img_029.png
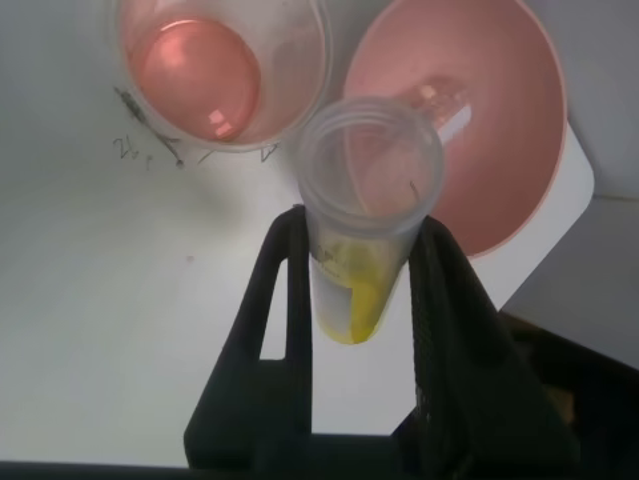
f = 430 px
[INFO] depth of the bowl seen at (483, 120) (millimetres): 290
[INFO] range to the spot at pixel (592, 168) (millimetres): 376
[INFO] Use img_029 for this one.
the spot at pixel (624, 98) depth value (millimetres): 306
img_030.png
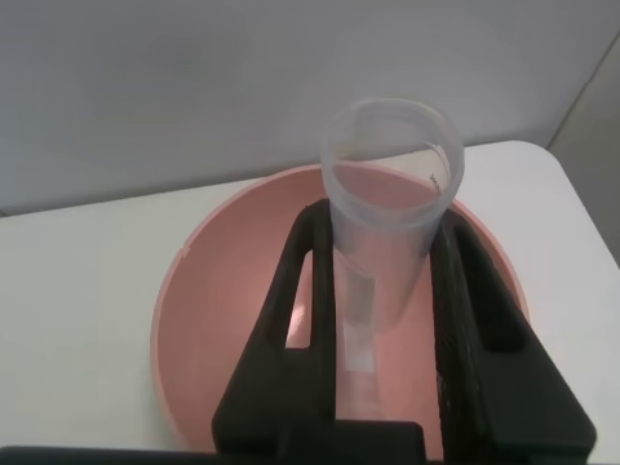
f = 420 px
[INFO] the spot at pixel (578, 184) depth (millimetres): 358
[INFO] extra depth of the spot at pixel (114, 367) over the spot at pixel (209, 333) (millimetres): 40
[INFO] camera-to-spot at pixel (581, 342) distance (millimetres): 222
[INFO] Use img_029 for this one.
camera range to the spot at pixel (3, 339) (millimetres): 236
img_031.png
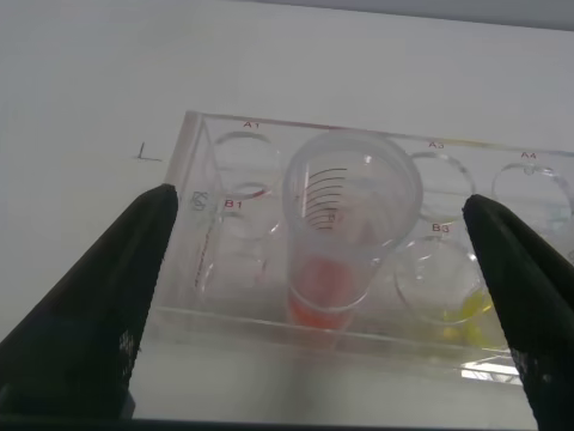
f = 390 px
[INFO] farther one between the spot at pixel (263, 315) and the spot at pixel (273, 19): spot at pixel (273, 19)
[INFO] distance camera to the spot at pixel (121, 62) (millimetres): 278
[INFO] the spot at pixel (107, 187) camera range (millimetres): 229
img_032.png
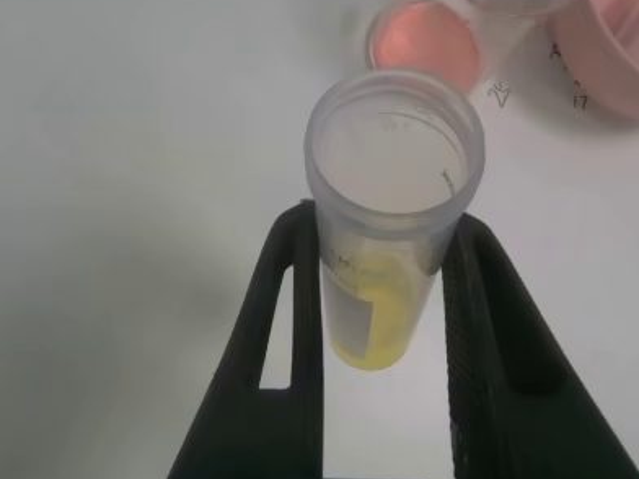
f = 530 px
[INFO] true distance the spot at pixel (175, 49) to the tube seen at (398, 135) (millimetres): 243
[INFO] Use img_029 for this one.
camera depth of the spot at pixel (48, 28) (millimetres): 219
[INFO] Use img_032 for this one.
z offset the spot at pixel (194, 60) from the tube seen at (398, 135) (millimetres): 204
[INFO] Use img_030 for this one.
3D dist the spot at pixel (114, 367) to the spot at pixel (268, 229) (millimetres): 114
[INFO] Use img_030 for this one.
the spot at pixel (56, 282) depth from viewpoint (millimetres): 262
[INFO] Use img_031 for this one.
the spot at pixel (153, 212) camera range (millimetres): 103
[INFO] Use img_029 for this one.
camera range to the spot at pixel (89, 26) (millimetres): 226
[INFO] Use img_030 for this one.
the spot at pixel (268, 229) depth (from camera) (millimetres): 214
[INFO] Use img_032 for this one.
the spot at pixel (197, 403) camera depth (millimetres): 278
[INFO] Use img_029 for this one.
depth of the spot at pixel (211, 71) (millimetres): 248
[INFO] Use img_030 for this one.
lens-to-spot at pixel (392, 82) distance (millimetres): 243
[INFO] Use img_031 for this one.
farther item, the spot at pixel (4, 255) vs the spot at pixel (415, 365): spot at pixel (4, 255)
